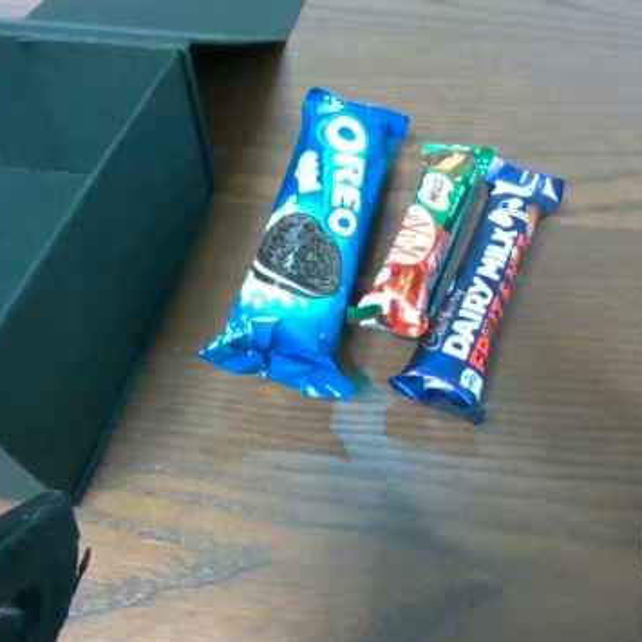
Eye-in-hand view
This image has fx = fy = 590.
Figure out whether the Oreo pack at pixel (x=275, y=342) lies left or right of the hand.
Answer: left
find the forward offset of the Oreo pack at pixel (x=275, y=342) from the fingertips along the gripper's pointing direction
Round it.
Answer: about 12 centimetres
